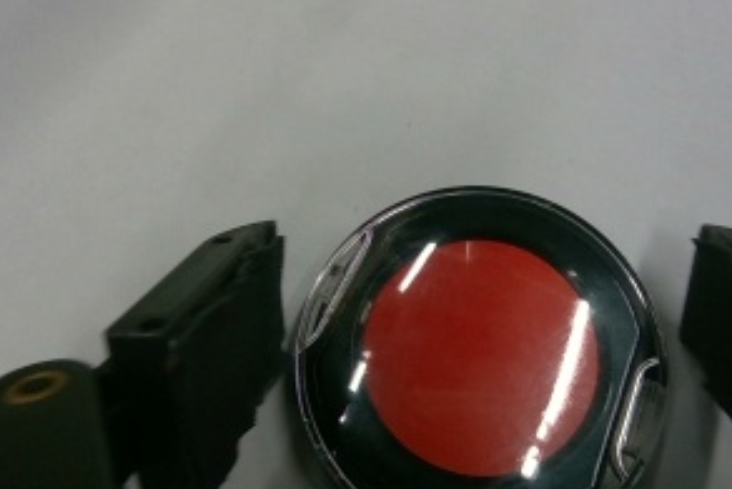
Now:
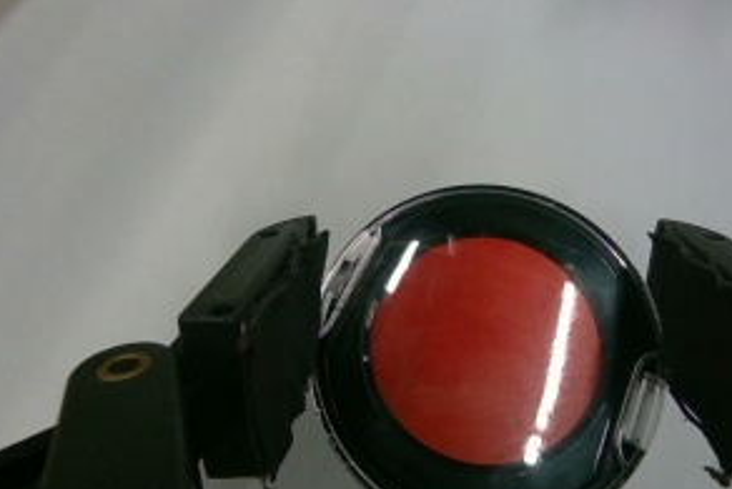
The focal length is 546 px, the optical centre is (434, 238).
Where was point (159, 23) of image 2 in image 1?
out of view
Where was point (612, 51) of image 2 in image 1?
out of view
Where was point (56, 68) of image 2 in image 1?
out of view
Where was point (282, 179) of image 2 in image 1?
[294, 21]
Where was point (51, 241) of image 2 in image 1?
out of view
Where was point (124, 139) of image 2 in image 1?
out of view
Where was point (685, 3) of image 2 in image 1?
out of view
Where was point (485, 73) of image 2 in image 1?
out of view
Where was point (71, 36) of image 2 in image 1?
out of view
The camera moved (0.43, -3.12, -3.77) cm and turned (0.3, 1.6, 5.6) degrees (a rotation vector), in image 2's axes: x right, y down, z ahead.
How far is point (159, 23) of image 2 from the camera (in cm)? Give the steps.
Same point in image 1: out of view, so can't triangulate
Estimated depth ≈ 20.5 cm
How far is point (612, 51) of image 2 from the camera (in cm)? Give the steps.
Same point in image 1: out of view, so can't triangulate
Estimated depth ≈ 19.6 cm
